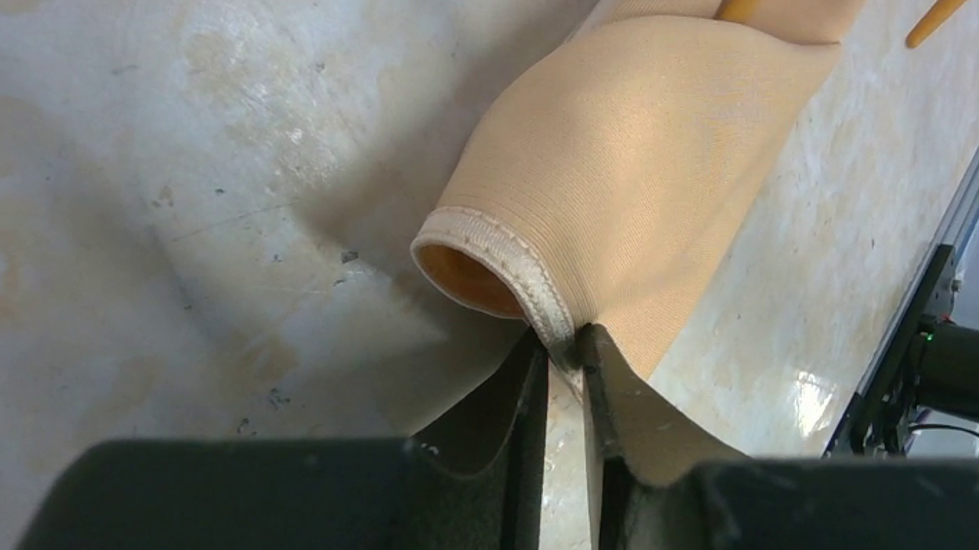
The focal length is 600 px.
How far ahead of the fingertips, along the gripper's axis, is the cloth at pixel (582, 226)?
The cloth at pixel (582, 226): 0.7 cm.
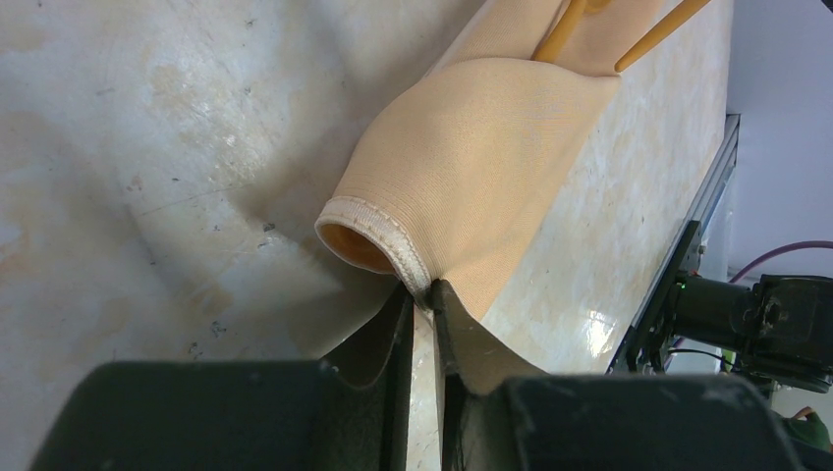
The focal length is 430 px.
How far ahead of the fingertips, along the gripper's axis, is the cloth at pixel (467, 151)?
The cloth at pixel (467, 151): 2.7 cm.
